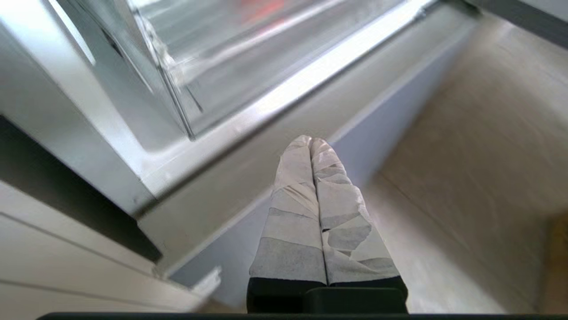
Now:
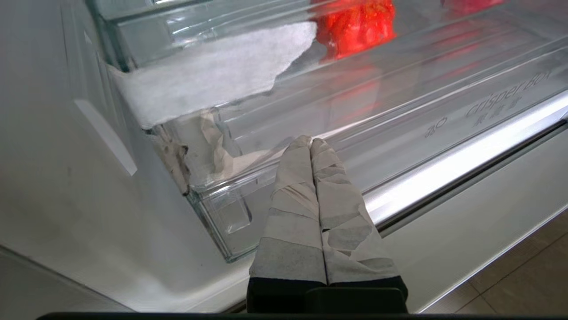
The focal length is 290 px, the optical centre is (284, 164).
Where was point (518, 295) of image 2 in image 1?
[425, 181]
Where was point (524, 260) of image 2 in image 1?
[429, 153]
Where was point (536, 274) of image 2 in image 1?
[437, 162]
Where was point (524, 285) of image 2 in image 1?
[429, 172]
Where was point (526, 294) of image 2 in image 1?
[431, 178]
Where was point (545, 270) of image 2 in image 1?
[442, 158]
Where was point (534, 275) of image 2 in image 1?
[435, 163]
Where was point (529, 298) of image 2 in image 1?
[433, 181]
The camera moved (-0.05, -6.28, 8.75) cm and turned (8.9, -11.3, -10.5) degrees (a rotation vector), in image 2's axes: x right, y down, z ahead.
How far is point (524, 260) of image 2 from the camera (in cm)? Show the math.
Match in image 1: (429, 153)
Lens distortion: small
Corrected for the turn = (429, 153) rotated by (-8.9, 11.3, 10.5) degrees = (507, 236)
Parallax in y = 236 − 260 = -24 px
Pixels from centre = 236 − 164 = 72 px
Depth = (focal length × move down − pixels from centre × move ahead) ÷ parallax = (290 × (-6.28) − 72 × 8.75) ÷ (-24) = (-1821.2 − 630) ÷ (-24) = -2451.2 ÷ (-24) = 102.1 cm
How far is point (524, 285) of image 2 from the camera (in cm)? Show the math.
Match in image 1: (429, 172)
Lens distortion: small
Corrected for the turn = (429, 172) rotated by (-8.9, 11.3, 10.5) degrees = (505, 258)
Parallax in y = 258 − 285 = -27 px
Pixels from centre = 258 − 164 = 94 px
Depth = (focal length × move down − pixels from centre × move ahead) ÷ parallax = (290 × (-6.28) − 94 × 8.75) ÷ (-27) = (-1821.2 − 822.5) ÷ (-27) = -2643.7 ÷ (-27) = 97.9 cm
